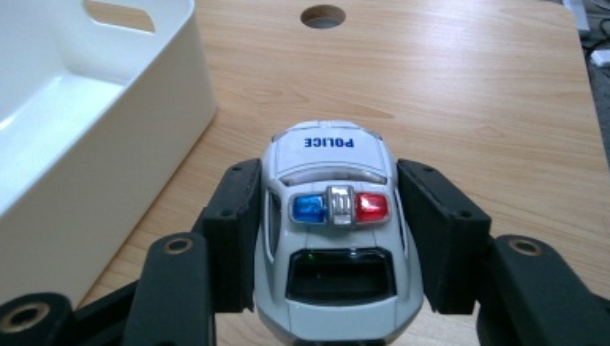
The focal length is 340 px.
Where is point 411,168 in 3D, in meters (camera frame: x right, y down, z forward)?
(0.029, -0.001, 0.094)

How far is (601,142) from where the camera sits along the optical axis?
256 millimetres

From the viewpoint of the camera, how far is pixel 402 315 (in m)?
0.076

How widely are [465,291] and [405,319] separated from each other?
0.048ft

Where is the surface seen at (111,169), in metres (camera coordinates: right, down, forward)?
(-0.105, -0.002, 0.184)

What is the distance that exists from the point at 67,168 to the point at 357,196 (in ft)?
0.461

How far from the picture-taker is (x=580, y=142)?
10.12 inches

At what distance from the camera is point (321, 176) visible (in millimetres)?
89

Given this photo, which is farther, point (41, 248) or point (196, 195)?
point (196, 195)

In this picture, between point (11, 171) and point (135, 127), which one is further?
point (11, 171)

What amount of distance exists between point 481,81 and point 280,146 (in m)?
0.270

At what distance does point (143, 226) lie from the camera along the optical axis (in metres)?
0.232

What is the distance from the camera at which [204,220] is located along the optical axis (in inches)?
2.80

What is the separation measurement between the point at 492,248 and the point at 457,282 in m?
0.011

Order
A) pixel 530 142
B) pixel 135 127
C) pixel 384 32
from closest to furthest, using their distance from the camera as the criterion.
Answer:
pixel 135 127, pixel 530 142, pixel 384 32

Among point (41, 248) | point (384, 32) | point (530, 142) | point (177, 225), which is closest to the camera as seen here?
point (41, 248)

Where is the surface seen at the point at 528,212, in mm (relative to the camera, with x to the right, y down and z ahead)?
(146, 26, 225)

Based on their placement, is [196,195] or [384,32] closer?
[196,195]

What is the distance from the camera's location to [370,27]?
0.357m

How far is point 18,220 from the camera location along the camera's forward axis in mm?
140

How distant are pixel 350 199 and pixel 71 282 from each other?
18.2cm

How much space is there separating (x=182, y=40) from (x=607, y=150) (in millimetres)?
1300

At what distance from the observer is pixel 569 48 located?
1.056 feet
